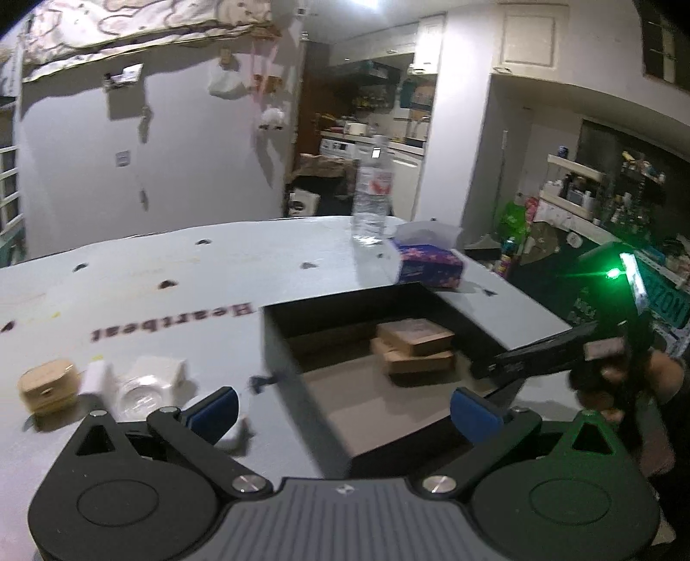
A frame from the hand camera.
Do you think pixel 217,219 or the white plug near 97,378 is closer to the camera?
the white plug near 97,378

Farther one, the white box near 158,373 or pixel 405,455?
the white box near 158,373

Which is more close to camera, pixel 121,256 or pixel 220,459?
pixel 220,459

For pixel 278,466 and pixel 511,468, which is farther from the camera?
pixel 278,466

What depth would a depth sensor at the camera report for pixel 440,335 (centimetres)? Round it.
33 cm

